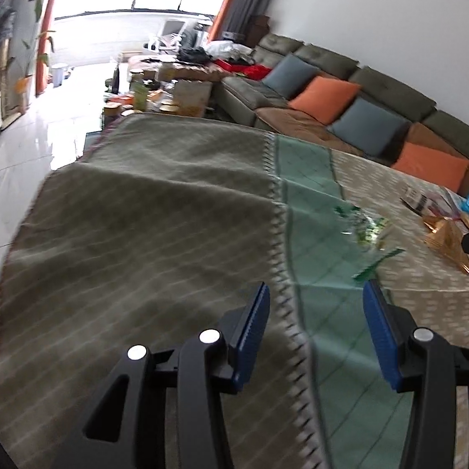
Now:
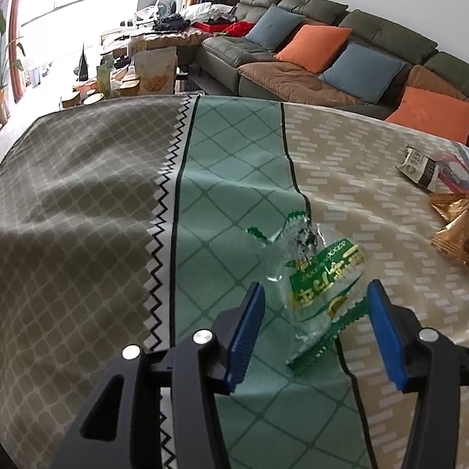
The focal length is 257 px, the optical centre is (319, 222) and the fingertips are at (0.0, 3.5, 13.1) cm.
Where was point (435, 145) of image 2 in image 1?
[427, 187]
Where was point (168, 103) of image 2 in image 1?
[255, 133]
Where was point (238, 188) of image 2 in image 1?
[318, 192]
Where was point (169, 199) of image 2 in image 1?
[280, 190]
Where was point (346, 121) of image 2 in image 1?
[369, 166]
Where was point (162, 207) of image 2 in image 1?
[277, 194]
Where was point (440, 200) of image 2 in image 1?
[429, 219]
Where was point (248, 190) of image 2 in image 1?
[323, 194]
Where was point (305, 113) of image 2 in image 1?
[343, 157]
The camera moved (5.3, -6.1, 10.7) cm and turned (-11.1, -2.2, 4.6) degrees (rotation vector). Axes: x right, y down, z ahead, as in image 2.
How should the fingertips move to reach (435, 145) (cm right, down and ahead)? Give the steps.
Same point in image 1: (427, 187)
Lens distortion: too large to triangulate
Depth ≈ 30.5 cm
Right of the camera ≈ 15.4 cm
Down from the camera ≈ -10.1 cm
Offset = (right, down, depth) - fingertips = (15.4, -10.1, 30.5) - (0.0, 3.5, 13.1) = (15.4, -13.6, 17.4) cm
Between the fingers? no
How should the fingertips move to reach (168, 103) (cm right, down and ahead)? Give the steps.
Same point in image 1: (255, 133)
Lens distortion: too large to triangulate
Depth ≈ 18.1 cm
Right of the camera ≈ -13.4 cm
Down from the camera ≈ -10.5 cm
Offset = (right, down, depth) - fingertips = (-13.4, -10.5, 18.1) - (0.0, 3.5, 13.1) = (-13.4, -14.0, 5.0) cm
Between the fingers? no
